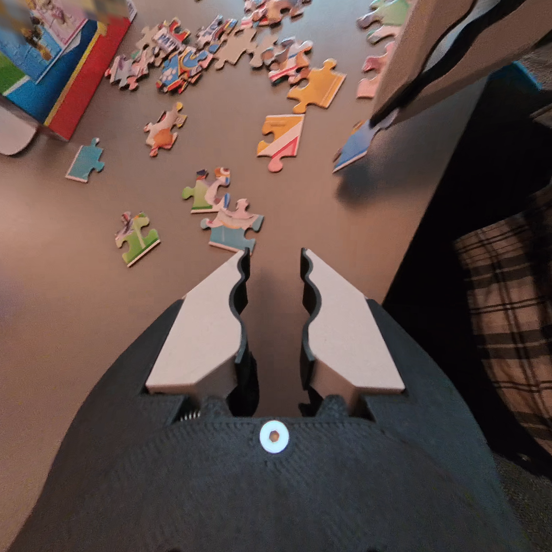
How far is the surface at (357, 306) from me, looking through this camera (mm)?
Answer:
Around 89 mm.
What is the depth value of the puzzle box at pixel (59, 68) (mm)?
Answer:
Around 230 mm.
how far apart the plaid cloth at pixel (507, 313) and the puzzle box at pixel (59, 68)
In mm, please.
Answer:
Around 499 mm.
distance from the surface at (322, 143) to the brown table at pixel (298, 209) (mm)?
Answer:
Around 57 mm.
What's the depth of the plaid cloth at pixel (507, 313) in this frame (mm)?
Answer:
Around 222 mm.
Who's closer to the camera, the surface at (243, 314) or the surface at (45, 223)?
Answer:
The surface at (243, 314).
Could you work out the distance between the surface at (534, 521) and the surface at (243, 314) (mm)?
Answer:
Around 1039 mm.
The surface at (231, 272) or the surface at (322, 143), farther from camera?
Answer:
The surface at (322, 143).
